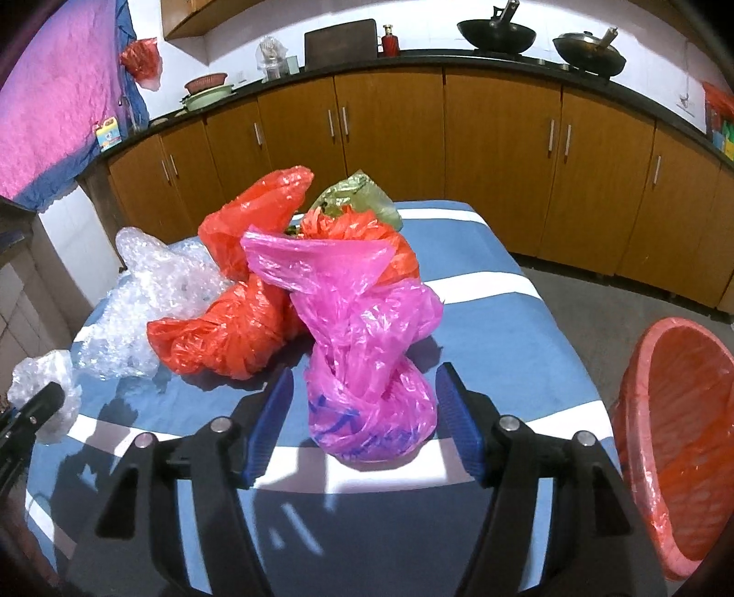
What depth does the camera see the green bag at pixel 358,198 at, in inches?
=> Roughly 9.8in.
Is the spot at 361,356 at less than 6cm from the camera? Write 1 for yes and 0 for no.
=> 0
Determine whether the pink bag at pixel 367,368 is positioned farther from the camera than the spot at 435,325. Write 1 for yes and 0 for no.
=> 0
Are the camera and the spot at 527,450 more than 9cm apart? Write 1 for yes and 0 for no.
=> 0
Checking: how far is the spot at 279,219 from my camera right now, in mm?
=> Roughly 144mm.
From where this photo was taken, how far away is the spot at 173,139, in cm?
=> Roughly 91.7cm.
